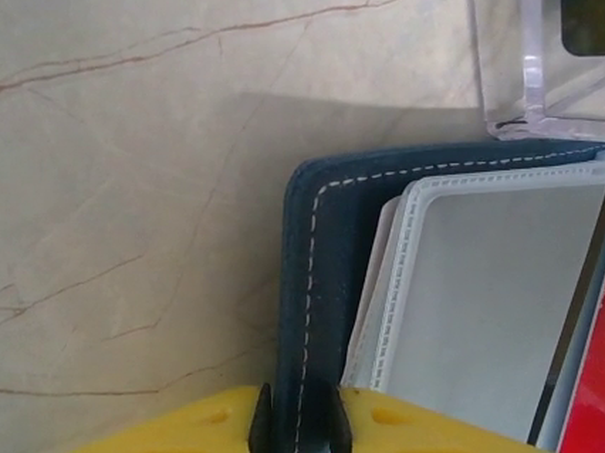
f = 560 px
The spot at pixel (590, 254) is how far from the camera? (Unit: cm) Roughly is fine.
12 cm.
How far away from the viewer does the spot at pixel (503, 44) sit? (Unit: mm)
99 mm.
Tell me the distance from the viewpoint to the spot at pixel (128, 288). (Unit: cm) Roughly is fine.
8 cm.
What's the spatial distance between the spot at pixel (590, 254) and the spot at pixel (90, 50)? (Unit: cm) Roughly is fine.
11 cm.
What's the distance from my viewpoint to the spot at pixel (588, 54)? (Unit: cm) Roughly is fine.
10 cm.
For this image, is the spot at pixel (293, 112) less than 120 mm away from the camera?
Yes.
